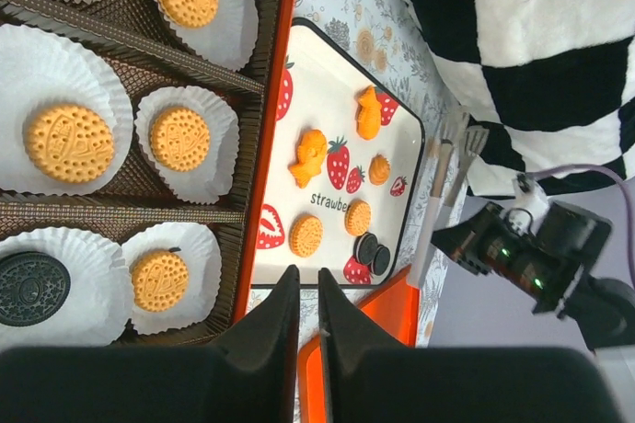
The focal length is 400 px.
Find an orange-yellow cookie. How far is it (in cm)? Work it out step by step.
Position in the image: (68, 143)
Edge pixels: (43, 171), (98, 116)
Size in the image = √((98 - 43)² + (171 - 116)²) = 78 px
True size ≈ 4.8 cm
Depth = focal length × true size / size in the image = 400 × 4.8 / 78 = 24.6 cm
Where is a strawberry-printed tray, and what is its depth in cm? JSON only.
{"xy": [326, 80], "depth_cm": 43.7}
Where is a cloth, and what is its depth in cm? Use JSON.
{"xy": [548, 61], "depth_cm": 46.4}
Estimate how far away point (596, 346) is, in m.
0.43
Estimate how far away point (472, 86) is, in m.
0.56
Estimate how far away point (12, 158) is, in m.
0.23
